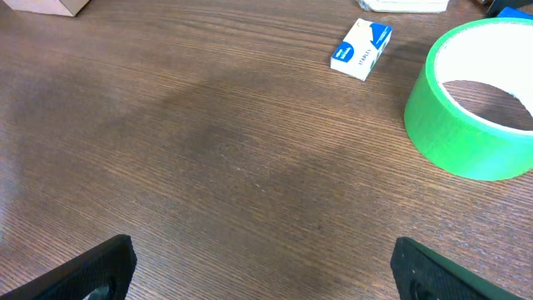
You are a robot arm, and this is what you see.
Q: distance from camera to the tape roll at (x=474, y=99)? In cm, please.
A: 20
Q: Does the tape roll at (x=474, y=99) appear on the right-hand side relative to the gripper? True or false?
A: true
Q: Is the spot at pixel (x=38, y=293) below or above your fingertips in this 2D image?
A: below
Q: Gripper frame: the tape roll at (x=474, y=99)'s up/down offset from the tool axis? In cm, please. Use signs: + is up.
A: +2
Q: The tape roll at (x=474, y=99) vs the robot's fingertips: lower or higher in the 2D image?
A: higher
